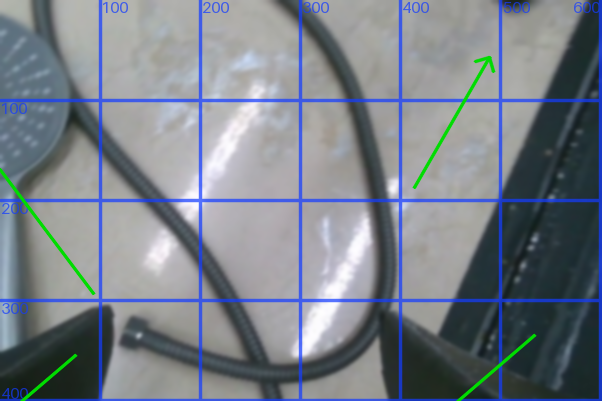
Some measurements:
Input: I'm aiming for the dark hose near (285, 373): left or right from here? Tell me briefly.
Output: Pretty sure it's right.
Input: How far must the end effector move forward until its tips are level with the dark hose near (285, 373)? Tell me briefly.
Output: 2.5 in.
